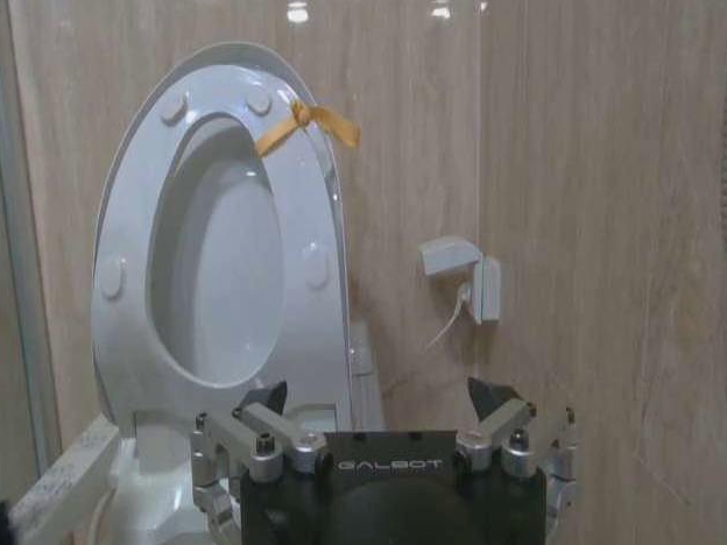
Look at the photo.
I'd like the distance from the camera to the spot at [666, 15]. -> 34.3 centimetres
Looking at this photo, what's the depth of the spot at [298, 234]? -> 52.7 centimetres
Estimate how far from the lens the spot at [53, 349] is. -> 92.5 centimetres
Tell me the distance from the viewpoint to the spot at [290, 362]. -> 53.7 centimetres
